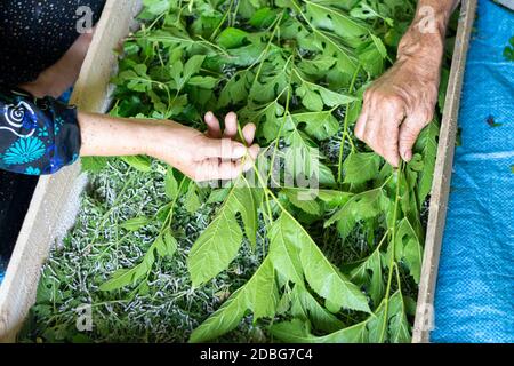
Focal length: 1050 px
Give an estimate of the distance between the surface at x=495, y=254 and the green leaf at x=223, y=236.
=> approx 1.4 feet
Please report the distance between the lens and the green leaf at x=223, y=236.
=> 4.6 feet from the camera.
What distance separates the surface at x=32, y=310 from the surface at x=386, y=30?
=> That's roughly 2.2 feet.
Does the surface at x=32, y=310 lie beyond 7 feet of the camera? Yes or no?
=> no
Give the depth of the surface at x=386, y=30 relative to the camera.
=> 5.2 feet, roughly.
